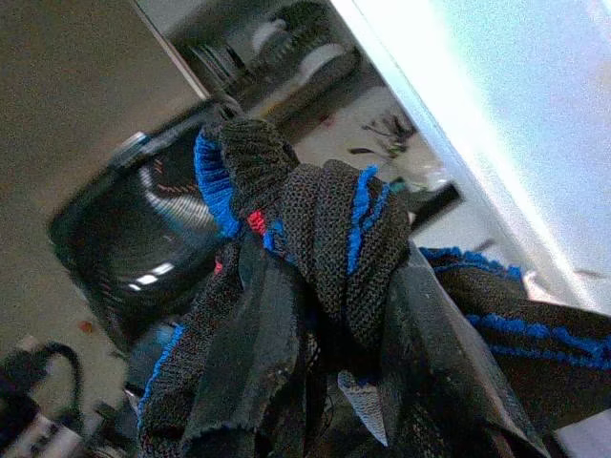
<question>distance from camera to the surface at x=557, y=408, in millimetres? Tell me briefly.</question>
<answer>It's roughly 83 mm from the lens.</answer>
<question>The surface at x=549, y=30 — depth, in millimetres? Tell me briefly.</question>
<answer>It's roughly 161 mm from the lens.</answer>
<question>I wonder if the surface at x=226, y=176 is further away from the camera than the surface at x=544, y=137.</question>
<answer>No.</answer>
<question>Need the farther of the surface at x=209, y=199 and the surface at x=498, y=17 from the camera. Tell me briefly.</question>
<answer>The surface at x=498, y=17 is the farther one.</answer>
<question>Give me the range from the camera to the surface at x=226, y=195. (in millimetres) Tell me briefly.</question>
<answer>I'd say 120 mm.</answer>
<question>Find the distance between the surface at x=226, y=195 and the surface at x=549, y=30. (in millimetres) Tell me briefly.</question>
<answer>I'd say 155 mm.</answer>
